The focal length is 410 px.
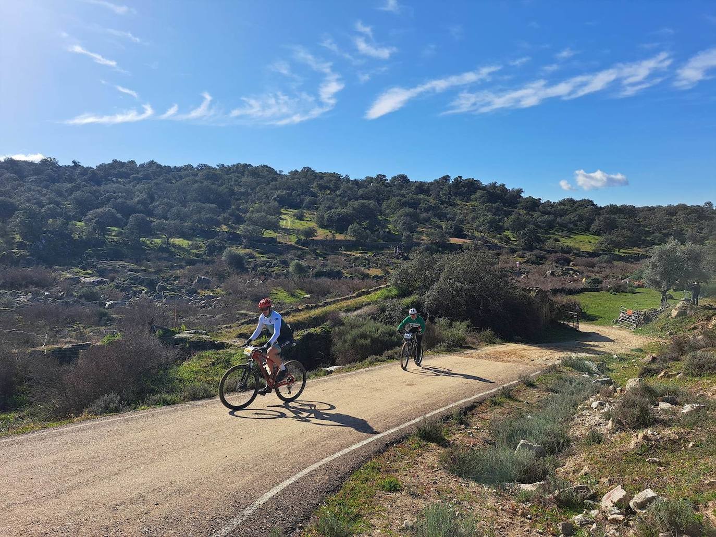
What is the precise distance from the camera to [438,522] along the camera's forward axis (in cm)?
421

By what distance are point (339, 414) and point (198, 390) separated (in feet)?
11.2

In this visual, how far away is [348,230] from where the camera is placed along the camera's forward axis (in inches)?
2970

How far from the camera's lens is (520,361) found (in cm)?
1429

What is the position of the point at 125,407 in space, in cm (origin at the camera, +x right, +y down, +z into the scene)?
(-454, 271, 802)

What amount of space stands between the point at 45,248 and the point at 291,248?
33.4m

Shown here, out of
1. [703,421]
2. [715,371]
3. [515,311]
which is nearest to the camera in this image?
[703,421]

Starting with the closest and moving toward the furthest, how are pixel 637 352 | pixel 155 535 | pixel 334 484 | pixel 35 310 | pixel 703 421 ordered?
pixel 155 535 → pixel 334 484 → pixel 703 421 → pixel 637 352 → pixel 35 310

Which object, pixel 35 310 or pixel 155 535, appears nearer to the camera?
pixel 155 535

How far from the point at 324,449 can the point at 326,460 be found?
1.14ft

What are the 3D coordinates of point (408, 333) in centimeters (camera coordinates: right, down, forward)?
(148, 190, 1212)

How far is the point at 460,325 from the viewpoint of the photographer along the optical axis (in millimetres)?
19062

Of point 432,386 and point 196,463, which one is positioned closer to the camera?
point 196,463

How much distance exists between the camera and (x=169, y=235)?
6950 centimetres

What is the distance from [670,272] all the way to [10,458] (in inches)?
1404

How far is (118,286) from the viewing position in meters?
43.8

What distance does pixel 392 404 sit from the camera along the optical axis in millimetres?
8477

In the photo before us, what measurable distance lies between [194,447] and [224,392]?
268cm

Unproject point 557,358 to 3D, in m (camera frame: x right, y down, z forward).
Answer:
(7.22, 3.27, 14.91)

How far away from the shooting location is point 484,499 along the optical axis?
5.10m

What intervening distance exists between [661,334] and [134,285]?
4692cm

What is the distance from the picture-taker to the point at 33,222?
5672 centimetres

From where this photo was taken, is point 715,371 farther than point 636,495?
Yes
